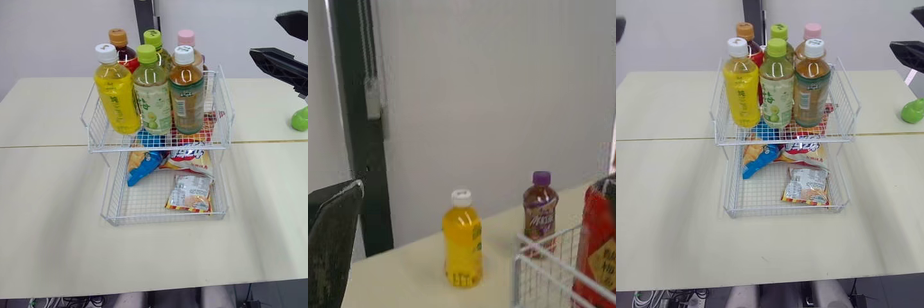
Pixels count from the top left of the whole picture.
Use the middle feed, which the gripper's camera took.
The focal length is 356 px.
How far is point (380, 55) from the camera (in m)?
0.70
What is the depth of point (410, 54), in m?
0.74
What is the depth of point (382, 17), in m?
0.69
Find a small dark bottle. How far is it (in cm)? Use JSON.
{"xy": [540, 213], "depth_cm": 58.0}
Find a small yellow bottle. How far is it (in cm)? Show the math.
Location: (462, 251)
Opposite edges: (461, 189), (463, 287)
Span in pixels = √((463 − 461)² + (287 − 189)²) = 98 px
True span ≈ 15.4 cm
Distance = focal length × true span / span in pixels = 356 × 15.4 / 98 = 55.9 cm
